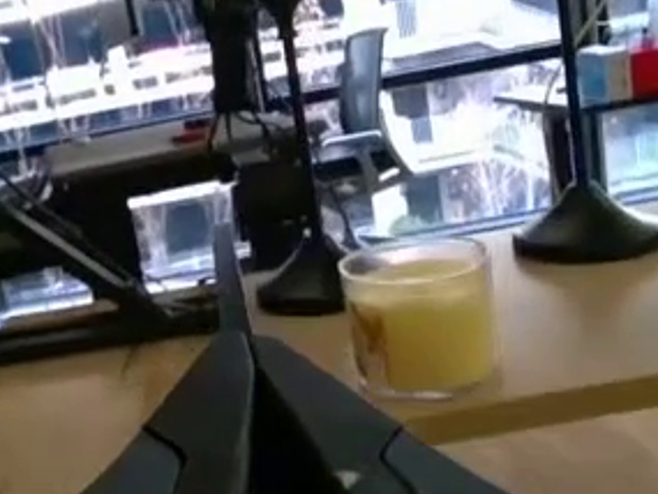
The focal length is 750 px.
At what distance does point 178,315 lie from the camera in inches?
30.15

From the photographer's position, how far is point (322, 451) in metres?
0.071

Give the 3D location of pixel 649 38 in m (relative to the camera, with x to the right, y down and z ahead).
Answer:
(0.933, -0.624, 2.418)

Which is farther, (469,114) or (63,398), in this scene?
(469,114)

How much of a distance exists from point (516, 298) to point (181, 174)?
2.907 ft

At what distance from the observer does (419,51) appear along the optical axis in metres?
3.910

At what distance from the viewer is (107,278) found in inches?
29.36

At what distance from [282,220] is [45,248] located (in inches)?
9.66

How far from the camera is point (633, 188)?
12.722 ft

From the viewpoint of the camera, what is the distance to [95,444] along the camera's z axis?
22.09 inches

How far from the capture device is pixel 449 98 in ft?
12.987

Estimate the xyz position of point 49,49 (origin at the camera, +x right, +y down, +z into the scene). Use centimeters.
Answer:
(-139.8, -99.4, 355.6)

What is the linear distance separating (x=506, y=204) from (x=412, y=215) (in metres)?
0.476

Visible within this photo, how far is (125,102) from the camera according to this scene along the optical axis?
3.607m

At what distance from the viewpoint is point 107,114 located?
11.921 ft

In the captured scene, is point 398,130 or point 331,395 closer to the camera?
point 331,395

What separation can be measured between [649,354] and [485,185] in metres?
3.799

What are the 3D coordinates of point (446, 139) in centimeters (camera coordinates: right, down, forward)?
(57.6, -55.0, 399.1)

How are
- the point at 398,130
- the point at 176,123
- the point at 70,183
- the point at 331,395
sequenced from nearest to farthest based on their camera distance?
the point at 331,395, the point at 70,183, the point at 176,123, the point at 398,130

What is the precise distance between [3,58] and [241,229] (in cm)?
332.9

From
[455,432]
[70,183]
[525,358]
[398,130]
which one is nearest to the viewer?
[455,432]

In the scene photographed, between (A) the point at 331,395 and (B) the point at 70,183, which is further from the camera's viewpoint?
(B) the point at 70,183

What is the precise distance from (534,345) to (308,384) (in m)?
0.215
